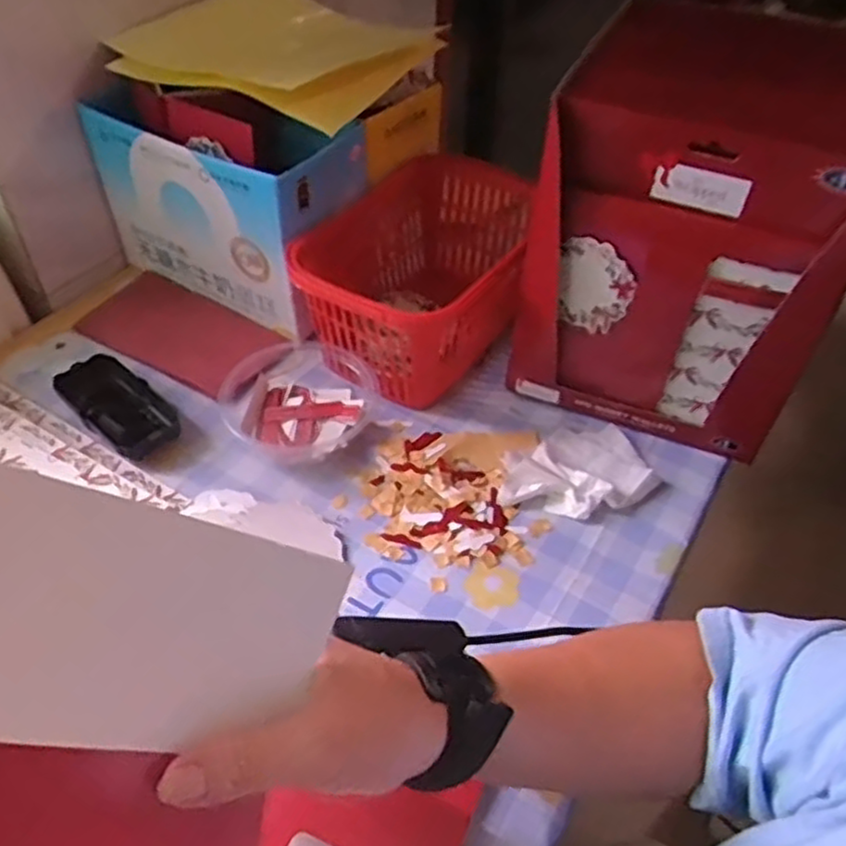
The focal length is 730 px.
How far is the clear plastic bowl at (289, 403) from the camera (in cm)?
57.3
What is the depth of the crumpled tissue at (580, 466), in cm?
54.3
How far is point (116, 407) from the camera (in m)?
0.56
